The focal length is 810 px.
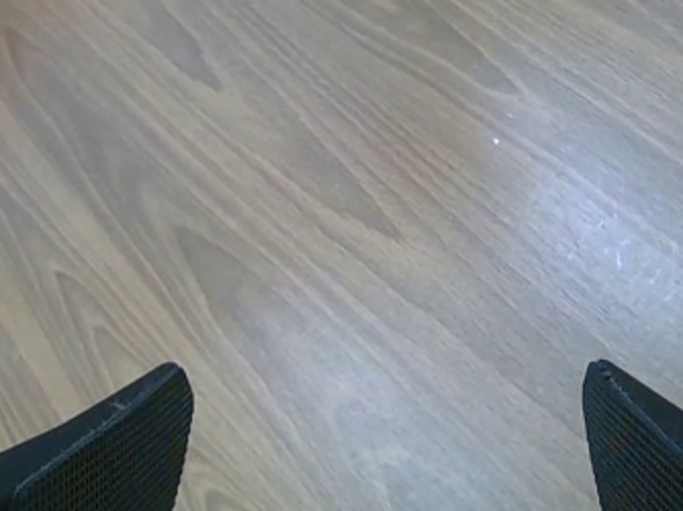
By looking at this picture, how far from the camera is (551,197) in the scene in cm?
29.0

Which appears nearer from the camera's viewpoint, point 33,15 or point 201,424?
point 201,424

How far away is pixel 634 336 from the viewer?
261 mm

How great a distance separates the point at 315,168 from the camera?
35.4cm

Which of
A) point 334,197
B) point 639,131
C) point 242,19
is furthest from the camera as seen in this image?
point 242,19

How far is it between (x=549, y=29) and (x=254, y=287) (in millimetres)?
164

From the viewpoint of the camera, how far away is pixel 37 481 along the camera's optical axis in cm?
9.5

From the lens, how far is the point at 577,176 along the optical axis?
286 millimetres

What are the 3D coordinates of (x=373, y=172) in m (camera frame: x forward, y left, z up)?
(0.337, -0.014, 0.034)

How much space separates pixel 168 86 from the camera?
42.0 cm

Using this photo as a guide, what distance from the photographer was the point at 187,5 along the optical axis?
427 mm

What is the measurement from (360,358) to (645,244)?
118 millimetres

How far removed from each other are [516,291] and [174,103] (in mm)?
213

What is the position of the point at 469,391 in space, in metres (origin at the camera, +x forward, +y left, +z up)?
(0.289, -0.047, -0.050)

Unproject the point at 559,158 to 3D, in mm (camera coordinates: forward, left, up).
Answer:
(292, -80, 36)

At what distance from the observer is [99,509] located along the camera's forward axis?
0.11 metres

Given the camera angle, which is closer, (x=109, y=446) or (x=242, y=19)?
(x=109, y=446)

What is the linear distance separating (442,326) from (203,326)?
4.72 inches

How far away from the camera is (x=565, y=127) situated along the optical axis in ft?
0.96

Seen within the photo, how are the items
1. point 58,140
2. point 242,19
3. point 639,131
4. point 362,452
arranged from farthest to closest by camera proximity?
point 58,140, point 242,19, point 362,452, point 639,131

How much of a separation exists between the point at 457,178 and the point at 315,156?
0.234 ft

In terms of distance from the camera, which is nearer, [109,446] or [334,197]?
[109,446]

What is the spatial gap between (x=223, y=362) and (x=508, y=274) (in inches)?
5.32
